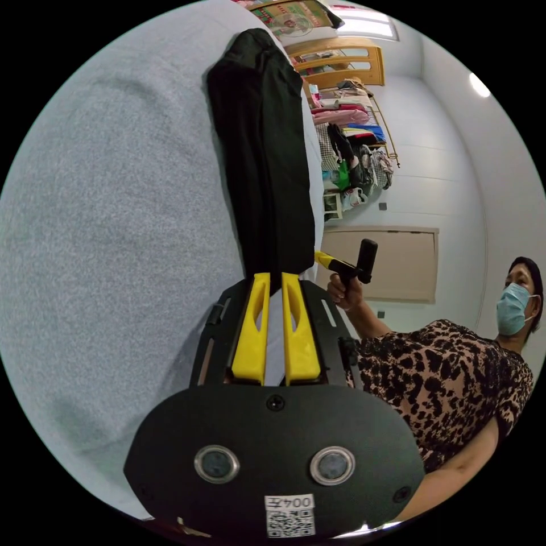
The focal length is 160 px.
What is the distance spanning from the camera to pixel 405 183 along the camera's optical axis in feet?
4.91

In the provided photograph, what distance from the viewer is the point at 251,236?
0.17 m

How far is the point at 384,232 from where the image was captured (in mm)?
1787

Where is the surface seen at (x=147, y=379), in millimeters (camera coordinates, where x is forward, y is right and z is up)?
(81, -92, -73)

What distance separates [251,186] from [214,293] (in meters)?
0.12

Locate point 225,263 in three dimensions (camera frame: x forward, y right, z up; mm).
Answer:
(157, -49, 15)

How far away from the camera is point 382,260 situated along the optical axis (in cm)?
185.2

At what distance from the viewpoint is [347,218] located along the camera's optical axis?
198.9 cm

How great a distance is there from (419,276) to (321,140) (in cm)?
199.9

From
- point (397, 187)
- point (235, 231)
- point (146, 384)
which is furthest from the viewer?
point (397, 187)

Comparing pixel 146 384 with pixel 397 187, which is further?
pixel 397 187

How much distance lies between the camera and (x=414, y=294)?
5.498 ft

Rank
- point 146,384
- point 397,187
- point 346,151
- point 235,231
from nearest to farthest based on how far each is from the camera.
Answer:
1. point 146,384
2. point 235,231
3. point 346,151
4. point 397,187

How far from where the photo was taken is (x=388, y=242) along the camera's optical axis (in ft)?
5.83

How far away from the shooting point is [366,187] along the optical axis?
1482 mm

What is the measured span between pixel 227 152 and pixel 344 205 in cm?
193.7

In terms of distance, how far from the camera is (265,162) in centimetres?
15.8

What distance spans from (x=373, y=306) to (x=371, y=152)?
78.00 inches

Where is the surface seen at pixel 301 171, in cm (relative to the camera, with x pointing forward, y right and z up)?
(27.0, 5.4, 20.7)

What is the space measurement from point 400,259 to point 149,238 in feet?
7.90

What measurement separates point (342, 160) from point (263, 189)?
5.531ft

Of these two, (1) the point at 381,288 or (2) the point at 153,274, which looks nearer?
(2) the point at 153,274

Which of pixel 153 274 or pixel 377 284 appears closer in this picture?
pixel 153 274
